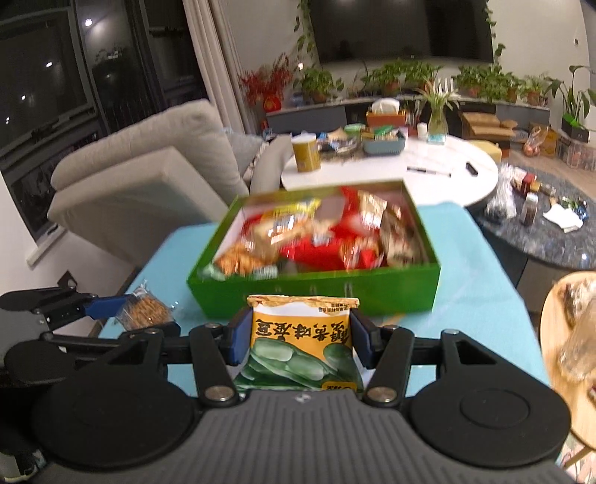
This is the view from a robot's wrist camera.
Q1. Estimate the distance between the camera and the beige sofa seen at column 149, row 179. (in cm)
A1. 44.7

Q2. Distance from the blue table mat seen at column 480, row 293 to the grey-blue basket seen at column 383, row 145 (cm)?
A2. 73.8

Q3. Can you estimate how wide the yellow canister actually is (cm)?
A3. 7.9

Q4. Straight-line distance, the beige sofa seen at column 149, row 179 to the orange tissue box seen at column 385, row 117 (cm)?
A4. 97.6

Q5. Find the depth of the round white table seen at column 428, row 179. (in cm)
A5. 72.0

Q6. Which is closer: the blue table mat, the grey-blue basket?
A6. blue table mat

